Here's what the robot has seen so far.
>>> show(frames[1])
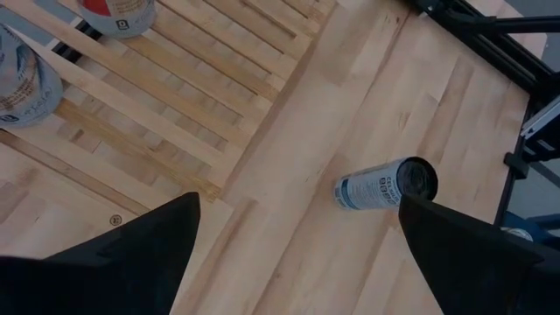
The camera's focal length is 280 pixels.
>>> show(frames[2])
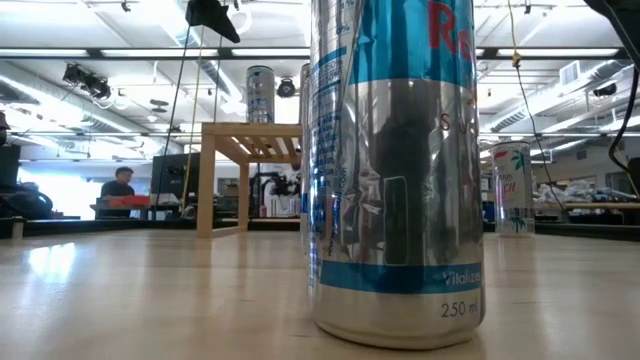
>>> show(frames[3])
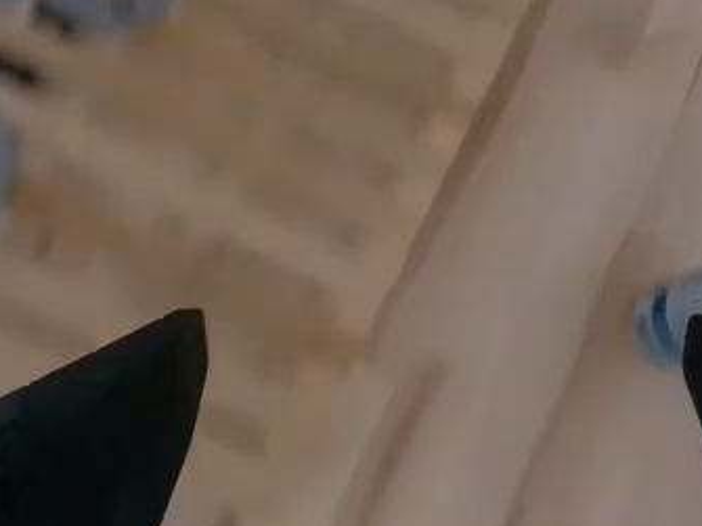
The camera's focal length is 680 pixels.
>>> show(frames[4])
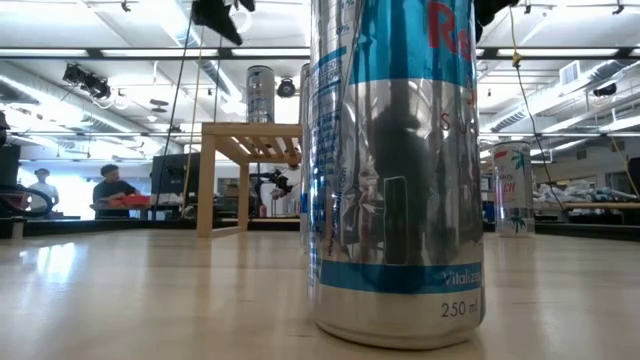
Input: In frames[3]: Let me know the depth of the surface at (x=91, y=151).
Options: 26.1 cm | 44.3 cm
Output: 26.1 cm
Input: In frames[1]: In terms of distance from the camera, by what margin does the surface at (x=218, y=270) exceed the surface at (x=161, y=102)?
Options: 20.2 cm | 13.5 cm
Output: 13.5 cm
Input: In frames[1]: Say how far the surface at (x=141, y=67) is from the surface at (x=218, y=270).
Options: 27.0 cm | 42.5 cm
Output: 27.0 cm
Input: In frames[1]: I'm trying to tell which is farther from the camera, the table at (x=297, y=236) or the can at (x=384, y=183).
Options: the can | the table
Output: the table
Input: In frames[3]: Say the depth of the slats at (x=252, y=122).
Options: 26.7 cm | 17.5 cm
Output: 26.7 cm
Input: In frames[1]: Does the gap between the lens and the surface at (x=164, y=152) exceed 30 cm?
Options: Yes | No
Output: No
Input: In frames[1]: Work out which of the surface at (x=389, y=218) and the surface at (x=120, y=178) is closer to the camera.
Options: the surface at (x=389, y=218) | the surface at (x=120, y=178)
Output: the surface at (x=120, y=178)
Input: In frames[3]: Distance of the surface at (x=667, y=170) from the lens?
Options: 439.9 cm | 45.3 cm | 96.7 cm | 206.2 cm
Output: 45.3 cm
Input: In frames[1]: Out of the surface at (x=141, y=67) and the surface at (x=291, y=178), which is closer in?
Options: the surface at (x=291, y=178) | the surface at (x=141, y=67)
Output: the surface at (x=141, y=67)
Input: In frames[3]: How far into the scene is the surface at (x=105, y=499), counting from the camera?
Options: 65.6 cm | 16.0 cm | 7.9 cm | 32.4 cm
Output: 7.9 cm
